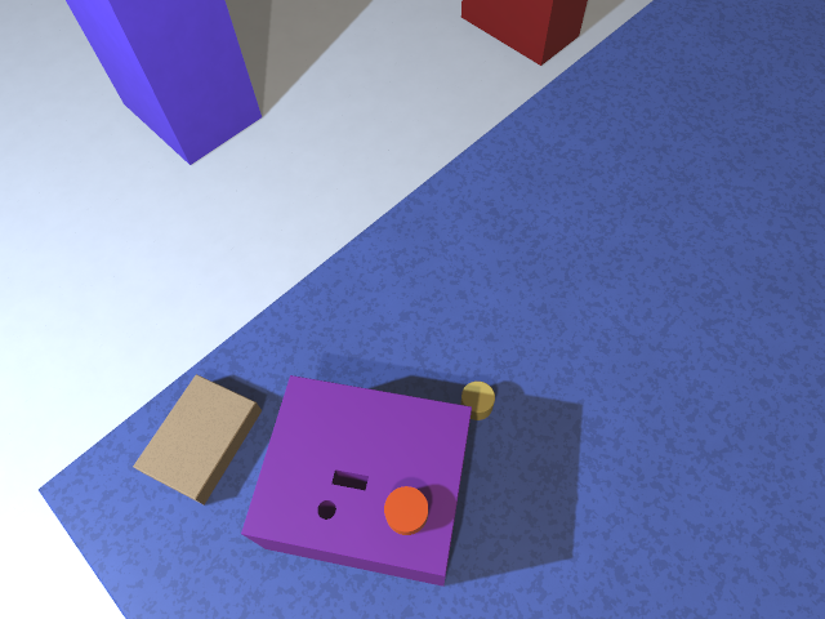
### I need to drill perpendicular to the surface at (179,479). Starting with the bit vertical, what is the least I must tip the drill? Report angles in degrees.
0

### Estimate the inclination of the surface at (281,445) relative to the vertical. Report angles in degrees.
90

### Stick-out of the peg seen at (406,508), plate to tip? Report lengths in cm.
1.4

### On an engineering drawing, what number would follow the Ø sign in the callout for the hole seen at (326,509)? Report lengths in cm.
1.3

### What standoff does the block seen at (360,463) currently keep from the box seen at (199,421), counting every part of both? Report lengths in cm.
3.6

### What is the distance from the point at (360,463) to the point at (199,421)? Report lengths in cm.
15.3

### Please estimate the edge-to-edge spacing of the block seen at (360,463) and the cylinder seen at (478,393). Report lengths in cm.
1.5

